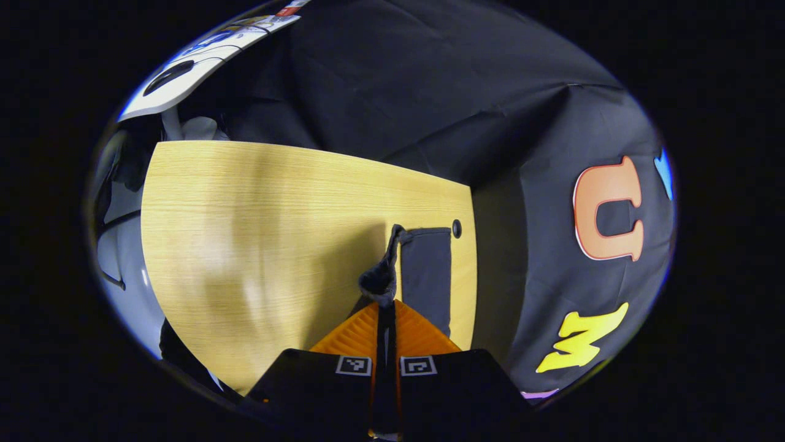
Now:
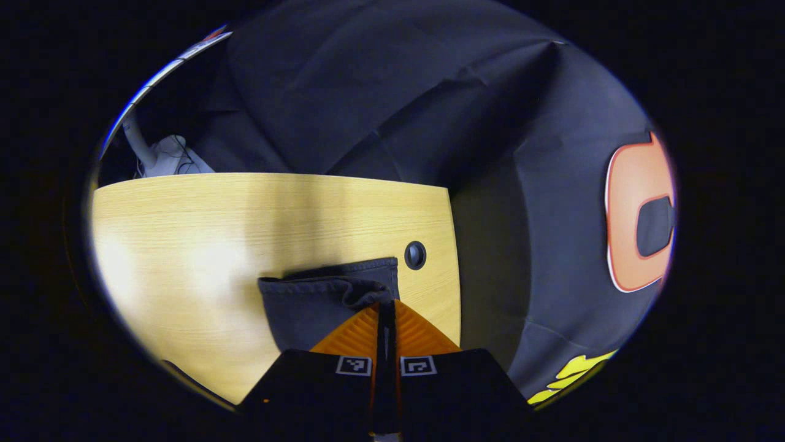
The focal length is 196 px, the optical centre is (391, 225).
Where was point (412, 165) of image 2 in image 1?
[441, 167]
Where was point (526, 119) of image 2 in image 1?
[530, 146]
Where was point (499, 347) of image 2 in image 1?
[510, 303]
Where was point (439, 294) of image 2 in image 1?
[467, 259]
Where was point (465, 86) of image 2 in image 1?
[491, 116]
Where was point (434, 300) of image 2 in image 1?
[465, 263]
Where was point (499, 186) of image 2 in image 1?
[507, 188]
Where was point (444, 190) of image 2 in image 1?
[467, 187]
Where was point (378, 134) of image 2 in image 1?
[419, 140]
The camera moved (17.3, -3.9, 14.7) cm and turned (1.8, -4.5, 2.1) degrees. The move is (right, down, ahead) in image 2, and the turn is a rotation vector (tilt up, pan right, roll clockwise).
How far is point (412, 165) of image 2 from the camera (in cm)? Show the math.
Same point in image 1: (441, 167)
Lens distortion: too large to triangulate
Estimated depth ≈ 52.3 cm
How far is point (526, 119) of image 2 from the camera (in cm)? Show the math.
Same point in image 1: (530, 146)
Lens distortion: too large to triangulate
Estimated depth ≈ 24.5 cm
